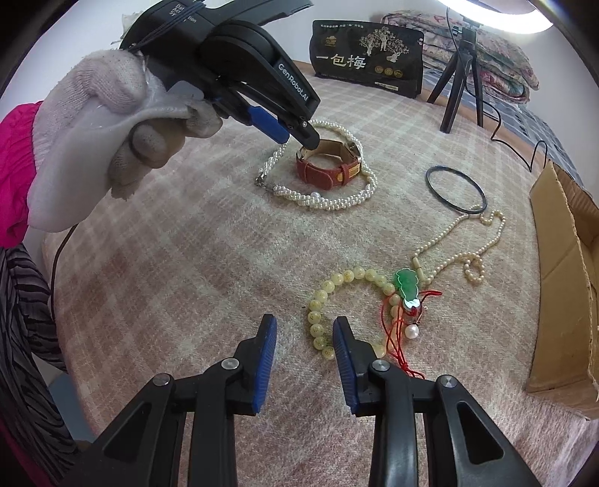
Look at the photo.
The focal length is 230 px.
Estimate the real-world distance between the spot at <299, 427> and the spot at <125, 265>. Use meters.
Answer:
0.194m
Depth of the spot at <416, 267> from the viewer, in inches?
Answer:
5.6in
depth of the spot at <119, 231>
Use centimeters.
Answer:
19.0cm
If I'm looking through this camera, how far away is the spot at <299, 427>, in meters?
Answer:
0.101m
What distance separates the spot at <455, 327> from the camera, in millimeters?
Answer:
120mm
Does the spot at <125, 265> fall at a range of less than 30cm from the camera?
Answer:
yes
